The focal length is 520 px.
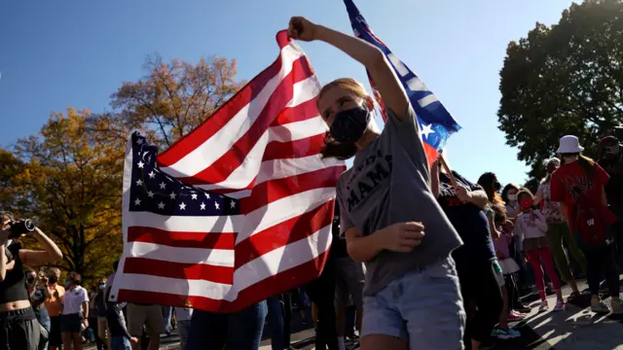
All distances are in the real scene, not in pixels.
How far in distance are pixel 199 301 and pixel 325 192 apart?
1.20 meters

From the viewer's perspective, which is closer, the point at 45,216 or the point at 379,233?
the point at 379,233

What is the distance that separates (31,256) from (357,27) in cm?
393

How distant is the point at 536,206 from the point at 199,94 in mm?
19360

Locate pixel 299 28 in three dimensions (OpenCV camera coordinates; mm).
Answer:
(-57, -687, 2445)

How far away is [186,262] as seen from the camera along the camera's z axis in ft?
12.8

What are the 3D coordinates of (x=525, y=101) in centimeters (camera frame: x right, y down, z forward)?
(1269, -437, 3098)

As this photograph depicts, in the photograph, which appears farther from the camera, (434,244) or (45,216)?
(45,216)

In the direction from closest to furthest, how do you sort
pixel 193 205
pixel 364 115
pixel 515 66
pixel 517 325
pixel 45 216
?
pixel 364 115
pixel 193 205
pixel 517 325
pixel 45 216
pixel 515 66

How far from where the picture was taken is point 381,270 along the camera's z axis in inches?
86.8

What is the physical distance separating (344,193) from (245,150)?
1.77 m

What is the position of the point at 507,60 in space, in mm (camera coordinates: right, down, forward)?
(12316, -7182, 32750)

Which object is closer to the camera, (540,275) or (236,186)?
(236,186)

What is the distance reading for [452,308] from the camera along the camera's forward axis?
6.82 ft

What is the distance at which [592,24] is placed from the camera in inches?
1134

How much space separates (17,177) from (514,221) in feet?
84.7

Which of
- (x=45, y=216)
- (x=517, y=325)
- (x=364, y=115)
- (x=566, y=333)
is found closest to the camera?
(x=364, y=115)

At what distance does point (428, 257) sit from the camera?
6.92 feet

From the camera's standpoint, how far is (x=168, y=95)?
24734mm

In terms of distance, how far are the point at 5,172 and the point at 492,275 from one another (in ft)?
95.0

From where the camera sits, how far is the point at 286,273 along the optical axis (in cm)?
355

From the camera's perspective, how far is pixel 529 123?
98.7ft

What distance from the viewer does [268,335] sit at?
985cm
